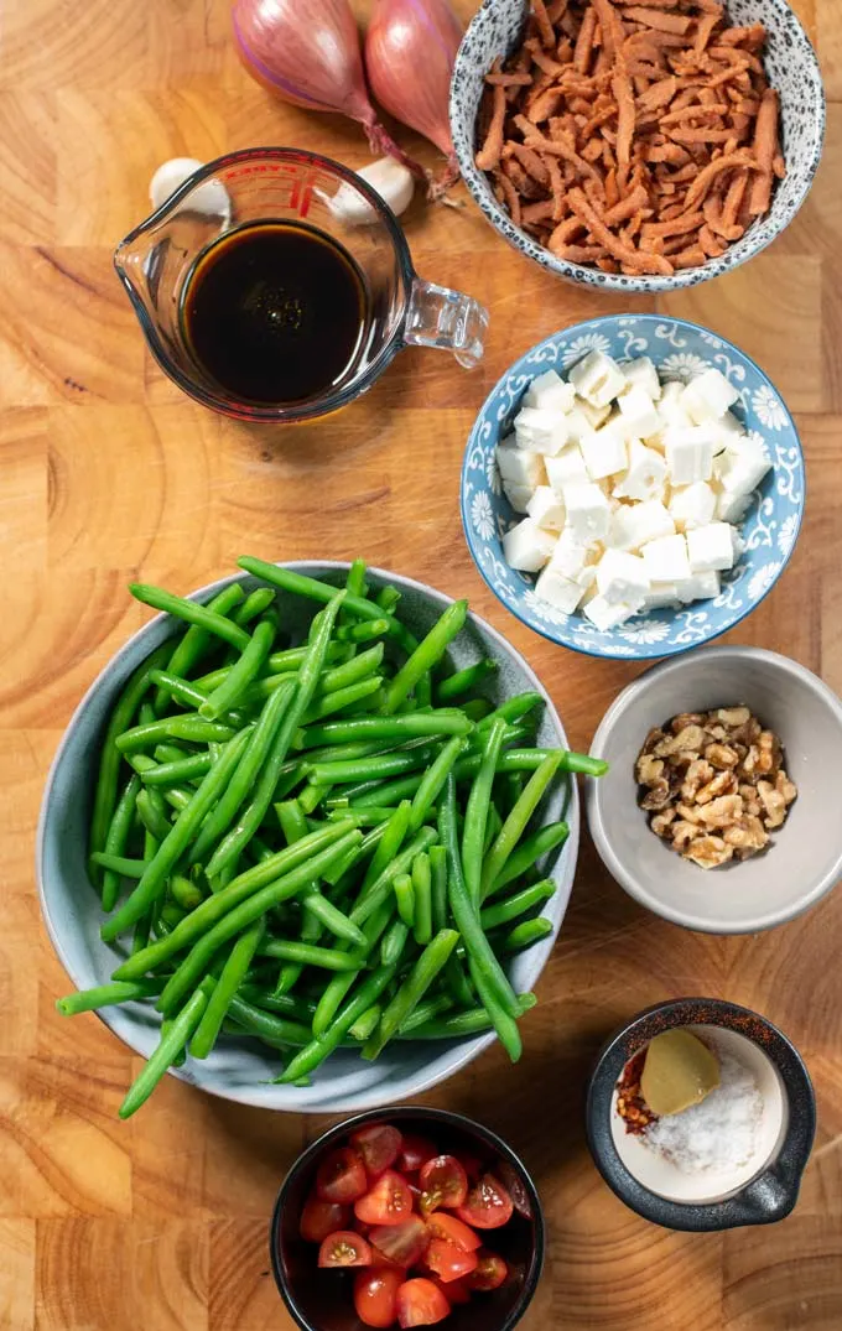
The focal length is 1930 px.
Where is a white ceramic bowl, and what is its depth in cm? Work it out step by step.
Pixel: (248, 1054)
Opposite edges: (76, 1018), (519, 655)
Size in pixels = √((519 − 76)² + (1018 − 655)²) = 573 px
True size ≈ 20.5 cm
Distance = focal length × true size / size in pixels = 1930 × 20.5 / 573 = 69.0 cm
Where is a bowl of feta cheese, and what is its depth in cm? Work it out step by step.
Pixel: (632, 487)
Opposite edges: (513, 613), (754, 365)
Size in pixels = √((754 − 513)² + (613 − 365)²) = 346 px
True size ≈ 12.8 cm
Distance = focal length × true size / size in pixels = 1930 × 12.8 / 346 = 71.4 cm
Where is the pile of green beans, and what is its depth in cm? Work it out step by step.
Pixel: (317, 830)
Opposite edges: (305, 1081), (321, 582)
Size in pixels = √((321 − 305)² + (1081 − 582)²) = 499 px
True size ≈ 17.4 cm
Distance = focal length × true size / size in pixels = 1930 × 17.4 / 499 = 67.3 cm
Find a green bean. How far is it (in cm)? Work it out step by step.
Pixel: (175, 843)
Opposite edges: (108, 941), (247, 731)
Size in pixels = √((247 − 108)² + (941 − 731)²) = 252 px
True size ≈ 8.6 cm
Distance = focal length × true size / size in pixels = 1930 × 8.6 / 252 = 65.9 cm
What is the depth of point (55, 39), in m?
0.757
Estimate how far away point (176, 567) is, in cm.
75.3
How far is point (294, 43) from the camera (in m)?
0.726
